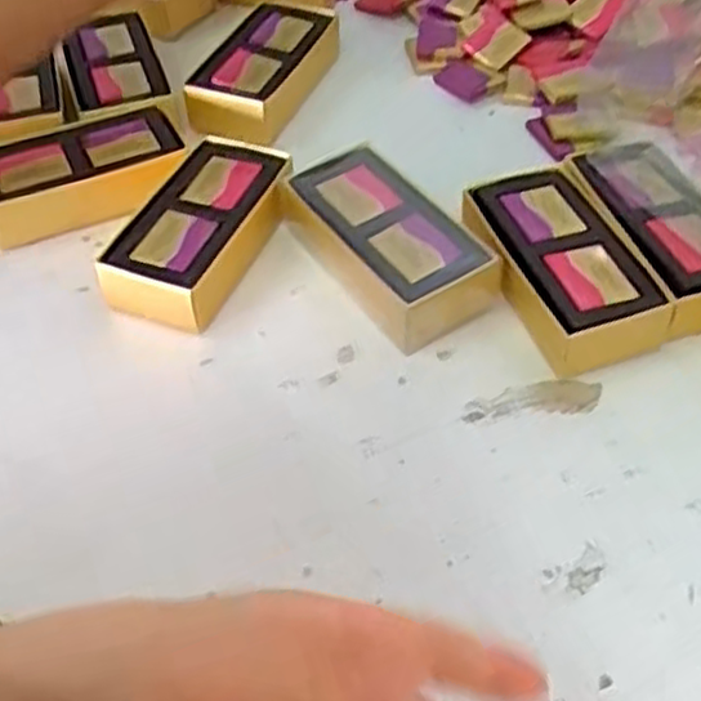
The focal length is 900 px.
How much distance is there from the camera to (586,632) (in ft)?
1.110

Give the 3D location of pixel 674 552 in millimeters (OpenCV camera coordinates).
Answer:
(130, 81, 360)

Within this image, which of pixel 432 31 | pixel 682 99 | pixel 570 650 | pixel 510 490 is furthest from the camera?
pixel 432 31

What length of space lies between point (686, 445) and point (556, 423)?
0.056m

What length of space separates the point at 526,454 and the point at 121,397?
186 millimetres

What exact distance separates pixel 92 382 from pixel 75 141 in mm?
161

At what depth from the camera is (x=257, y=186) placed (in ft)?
1.555

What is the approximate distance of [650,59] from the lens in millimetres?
594

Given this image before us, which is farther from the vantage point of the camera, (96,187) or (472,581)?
(96,187)

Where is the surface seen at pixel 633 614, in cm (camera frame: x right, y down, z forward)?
(10.9, 10.1, 34.3)

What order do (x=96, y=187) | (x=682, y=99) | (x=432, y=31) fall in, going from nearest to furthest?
(x=96, y=187), (x=682, y=99), (x=432, y=31)

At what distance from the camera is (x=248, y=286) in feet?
1.539

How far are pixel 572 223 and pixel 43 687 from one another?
33.3cm

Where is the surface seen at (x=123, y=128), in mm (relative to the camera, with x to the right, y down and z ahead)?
(-129, -126, 516)

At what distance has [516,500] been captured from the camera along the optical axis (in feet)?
1.242

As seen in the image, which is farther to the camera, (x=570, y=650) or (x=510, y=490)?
(x=510, y=490)

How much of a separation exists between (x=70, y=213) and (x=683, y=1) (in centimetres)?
43.8

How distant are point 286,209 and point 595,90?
0.728ft

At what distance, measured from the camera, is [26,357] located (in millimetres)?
431

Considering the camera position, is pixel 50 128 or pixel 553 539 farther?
pixel 50 128

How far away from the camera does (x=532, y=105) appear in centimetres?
57.5

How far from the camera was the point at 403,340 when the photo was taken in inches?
16.97

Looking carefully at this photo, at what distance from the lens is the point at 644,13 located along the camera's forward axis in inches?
24.46
